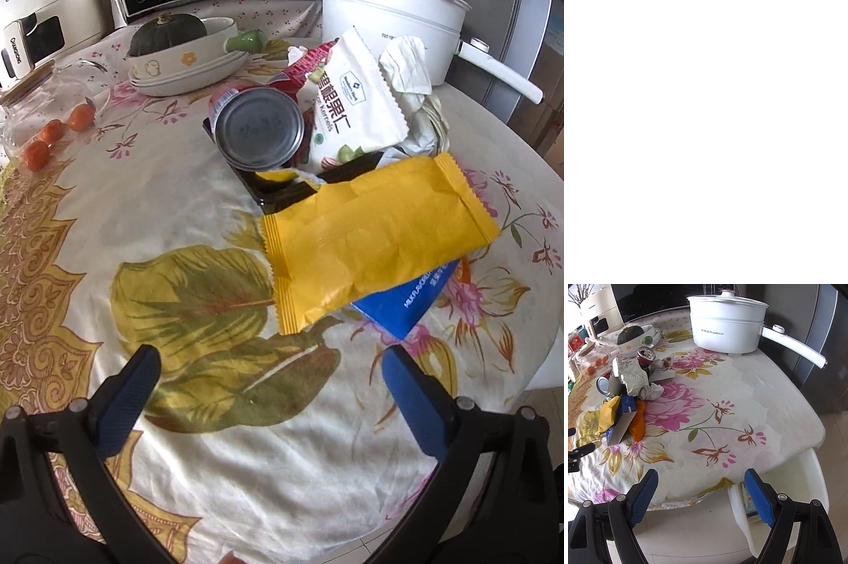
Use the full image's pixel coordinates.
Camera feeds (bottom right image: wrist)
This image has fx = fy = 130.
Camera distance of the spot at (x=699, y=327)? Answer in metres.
0.297 metres.

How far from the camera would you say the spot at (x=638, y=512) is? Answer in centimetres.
6.2 centimetres.

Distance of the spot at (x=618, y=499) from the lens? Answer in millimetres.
61 millimetres.

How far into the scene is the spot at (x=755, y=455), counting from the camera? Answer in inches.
7.8 inches.

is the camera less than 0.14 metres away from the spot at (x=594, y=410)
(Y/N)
N.

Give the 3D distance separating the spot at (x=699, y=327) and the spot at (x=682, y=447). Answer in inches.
12.6 inches.

